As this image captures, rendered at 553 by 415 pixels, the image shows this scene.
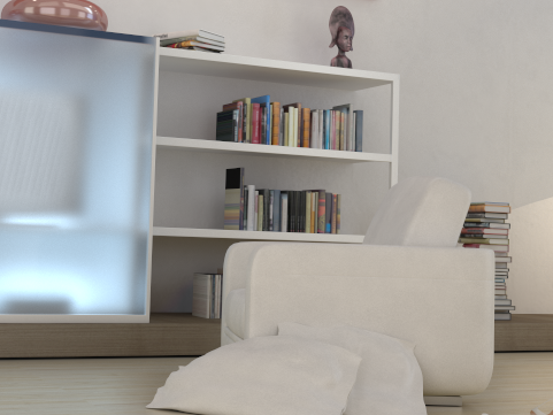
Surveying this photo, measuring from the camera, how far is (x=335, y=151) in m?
5.69

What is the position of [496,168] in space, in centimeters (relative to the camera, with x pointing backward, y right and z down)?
(-683, 142, -26)

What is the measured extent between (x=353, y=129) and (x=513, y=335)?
4.81 ft

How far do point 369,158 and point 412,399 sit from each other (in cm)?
246

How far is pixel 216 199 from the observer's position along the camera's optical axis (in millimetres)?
5845

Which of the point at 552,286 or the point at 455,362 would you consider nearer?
the point at 455,362

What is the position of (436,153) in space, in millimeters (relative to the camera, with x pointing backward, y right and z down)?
(-6599, 1007, -346)

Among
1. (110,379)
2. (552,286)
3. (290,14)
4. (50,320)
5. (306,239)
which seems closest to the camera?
(110,379)

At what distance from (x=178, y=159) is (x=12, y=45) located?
1.40 metres

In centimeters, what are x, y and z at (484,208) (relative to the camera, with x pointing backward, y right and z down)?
(-619, 122, 0)

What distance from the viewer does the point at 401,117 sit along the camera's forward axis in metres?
6.48

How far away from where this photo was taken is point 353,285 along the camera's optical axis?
3.67 m

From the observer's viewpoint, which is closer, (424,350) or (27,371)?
(424,350)

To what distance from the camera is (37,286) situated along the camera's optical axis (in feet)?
15.2

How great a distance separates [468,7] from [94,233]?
3.21 metres

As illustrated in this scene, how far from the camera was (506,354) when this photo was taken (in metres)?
5.83

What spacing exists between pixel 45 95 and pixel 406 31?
2.70 meters

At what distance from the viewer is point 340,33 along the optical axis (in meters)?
5.93

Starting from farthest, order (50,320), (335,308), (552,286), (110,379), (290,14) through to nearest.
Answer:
(552,286) → (290,14) → (50,320) → (110,379) → (335,308)

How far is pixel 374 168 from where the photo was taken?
251 inches

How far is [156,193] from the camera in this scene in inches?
223

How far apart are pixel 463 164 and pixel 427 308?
3125 millimetres

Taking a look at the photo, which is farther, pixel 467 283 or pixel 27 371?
pixel 27 371
